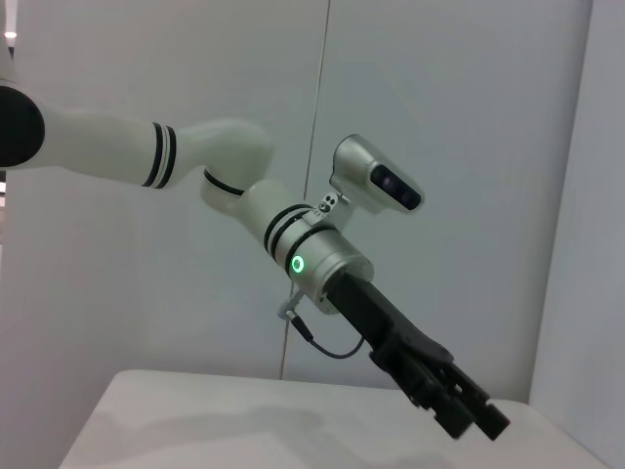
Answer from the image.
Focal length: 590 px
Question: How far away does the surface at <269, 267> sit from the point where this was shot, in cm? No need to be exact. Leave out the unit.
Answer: 80

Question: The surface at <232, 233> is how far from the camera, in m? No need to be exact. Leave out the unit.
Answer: 0.79

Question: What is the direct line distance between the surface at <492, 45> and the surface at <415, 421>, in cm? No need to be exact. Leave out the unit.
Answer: 51

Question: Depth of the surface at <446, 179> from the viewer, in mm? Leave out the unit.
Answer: 829

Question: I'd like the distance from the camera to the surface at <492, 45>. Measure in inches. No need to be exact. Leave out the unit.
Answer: 32

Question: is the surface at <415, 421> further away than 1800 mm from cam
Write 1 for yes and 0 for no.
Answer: 0

